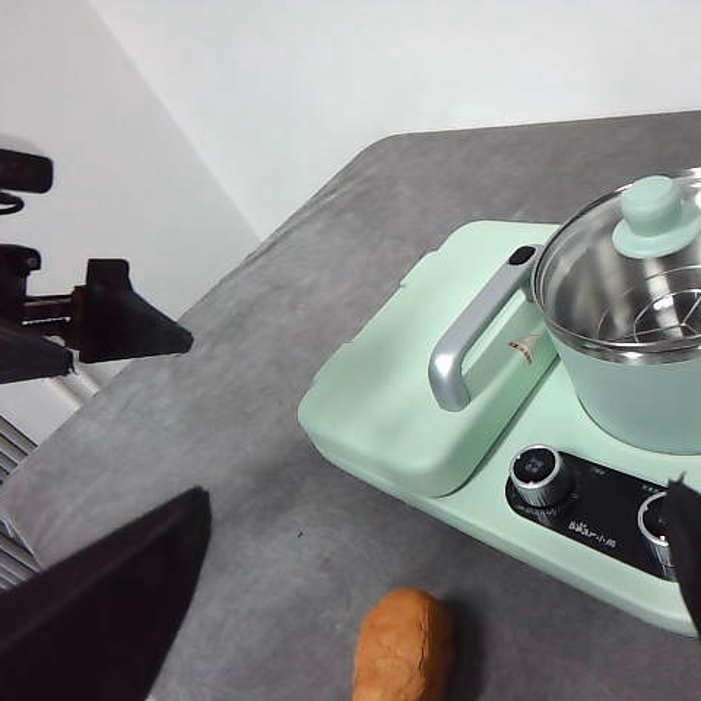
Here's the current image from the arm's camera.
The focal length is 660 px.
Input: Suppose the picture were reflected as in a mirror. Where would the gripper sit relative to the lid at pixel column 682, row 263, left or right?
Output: right
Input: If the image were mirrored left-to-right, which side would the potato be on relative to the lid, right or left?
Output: right
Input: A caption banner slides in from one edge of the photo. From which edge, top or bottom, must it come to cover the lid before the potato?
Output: top
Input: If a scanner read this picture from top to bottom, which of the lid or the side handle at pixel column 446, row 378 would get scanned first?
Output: the lid
